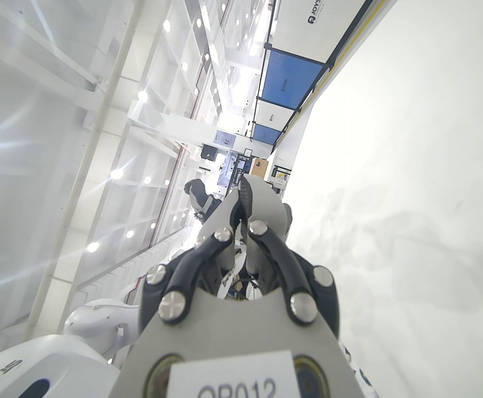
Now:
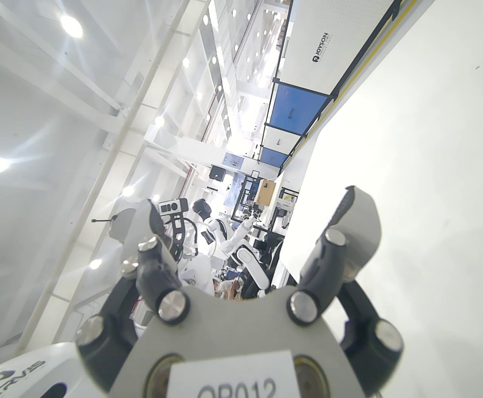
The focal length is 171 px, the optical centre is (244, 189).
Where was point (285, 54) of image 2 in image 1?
[278, 15]
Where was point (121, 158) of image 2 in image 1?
[105, 138]
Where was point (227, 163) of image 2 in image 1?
[219, 142]
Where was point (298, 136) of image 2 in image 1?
[291, 111]
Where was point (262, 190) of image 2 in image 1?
[254, 169]
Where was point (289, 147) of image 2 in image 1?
[282, 123]
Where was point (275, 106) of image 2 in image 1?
[267, 77]
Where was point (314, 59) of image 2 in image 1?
[309, 20]
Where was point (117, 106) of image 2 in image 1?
[93, 79]
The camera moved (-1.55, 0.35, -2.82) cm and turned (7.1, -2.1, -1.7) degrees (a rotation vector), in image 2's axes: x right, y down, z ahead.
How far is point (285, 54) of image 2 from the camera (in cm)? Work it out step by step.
In image 1: (278, 15)
Lens distortion: small
Corrected for the turn = (278, 15) rotated by (-7.1, 2.1, 1.7) degrees = (285, 53)
Shift in y = 53 - 54 = -1 px, too small to triangulate
Depth by eye ≈ 234.2 cm
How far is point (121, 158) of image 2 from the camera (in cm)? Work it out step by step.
In image 1: (105, 138)
Lens distortion: small
Corrected for the turn = (105, 138) rotated by (-7.1, 2.1, 1.7) degrees = (120, 158)
Shift in x = 120 - 121 = -1 px, too small to triangulate
Depth by eye ≈ 492.0 cm
